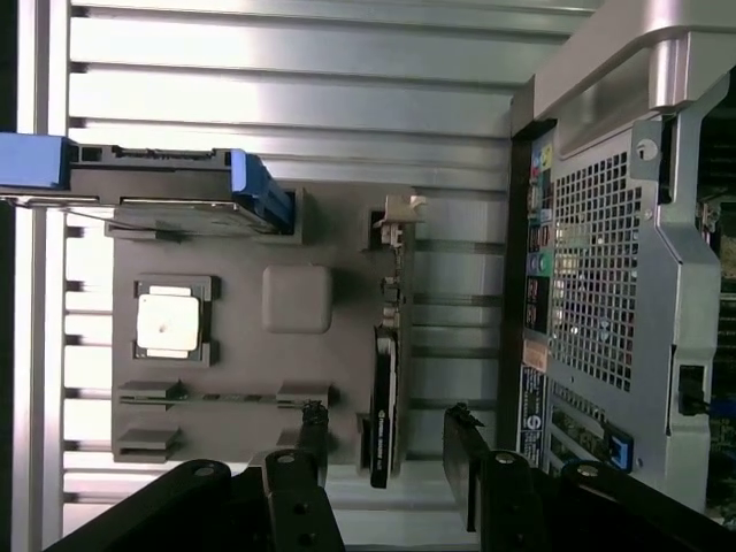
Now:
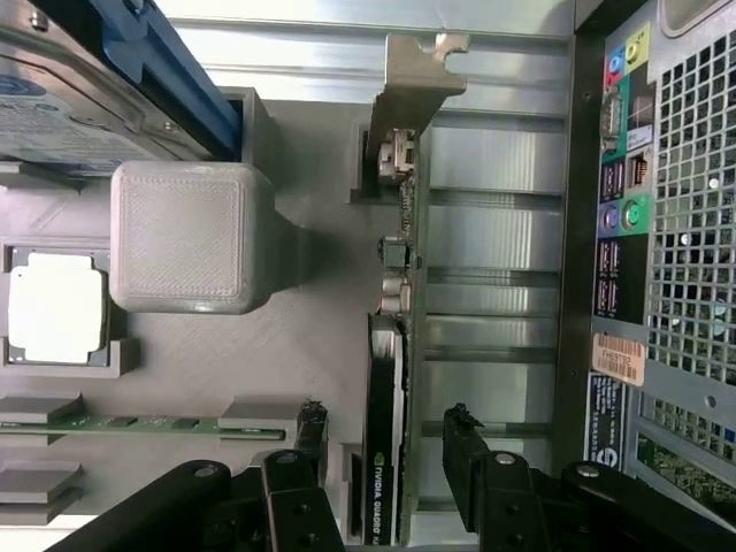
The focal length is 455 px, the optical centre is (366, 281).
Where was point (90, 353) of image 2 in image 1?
[189, 351]
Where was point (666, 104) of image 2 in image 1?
[558, 199]
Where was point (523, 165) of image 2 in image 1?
[479, 222]
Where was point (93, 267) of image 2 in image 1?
[192, 295]
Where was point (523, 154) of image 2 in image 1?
[479, 215]
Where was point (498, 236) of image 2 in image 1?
[462, 272]
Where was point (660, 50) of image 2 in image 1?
[555, 164]
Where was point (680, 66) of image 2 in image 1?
[565, 177]
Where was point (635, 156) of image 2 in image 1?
[545, 226]
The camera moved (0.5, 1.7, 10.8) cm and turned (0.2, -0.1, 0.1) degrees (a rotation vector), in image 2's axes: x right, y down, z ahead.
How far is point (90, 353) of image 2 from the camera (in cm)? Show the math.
Same point in image 1: (189, 351)
Lens distortion: small
With the camera's turn undone = (189, 351) rotated by (-0.2, 0.1, -0.1) degrees = (190, 353)
Disparity in x = 190 - 90 = 100 px
Pixels from centre = 190 - 366 = -176 px
Depth = (focal length * move right - pixels from centre * move ahead) / disparity = (455 * 0.5 - (-176) * 10.8) / 100 = (227.5 - (-1900.8)) / 100 = 2128.3 / 100 = 21.3 cm
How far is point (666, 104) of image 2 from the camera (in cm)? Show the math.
Same point in image 1: (558, 199)
Lens distortion: small
With the camera's turn undone = (558, 199) rotated by (-0.2, 0.1, -0.1) degrees = (559, 200)
Disparity in x = 559 - 666 = -107 px
Pixels from centre = 559 - 366 = 193 px
Depth = (focal length * move right - pixels from centre * move ahead) / disparity = (455 * 0.5 - 193 * 10.8) / (-107) = (227.5 - 2084.4) / (-107) = -1856.9 / (-107) = 17.4 cm
